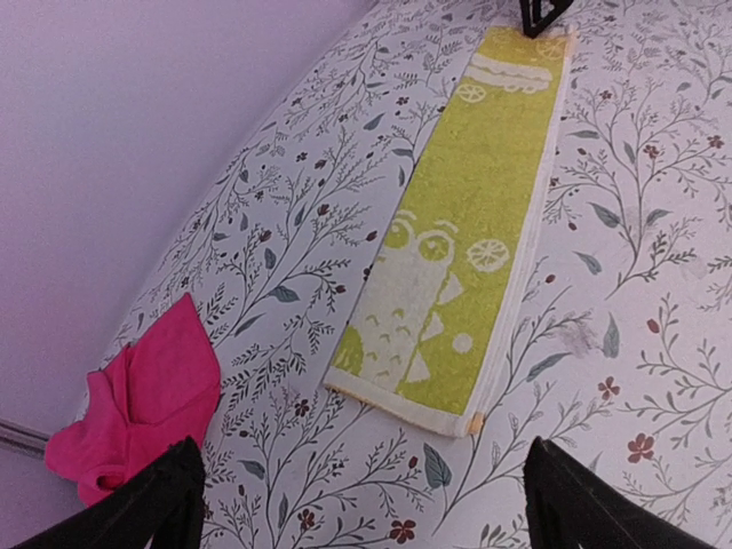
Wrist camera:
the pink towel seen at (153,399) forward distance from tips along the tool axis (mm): 211
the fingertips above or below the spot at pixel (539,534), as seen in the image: above
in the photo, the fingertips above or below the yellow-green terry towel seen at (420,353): below
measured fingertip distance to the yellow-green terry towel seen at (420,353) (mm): 191
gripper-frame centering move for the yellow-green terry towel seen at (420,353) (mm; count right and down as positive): [41, 89]
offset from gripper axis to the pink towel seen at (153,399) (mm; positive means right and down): [-232, 203]
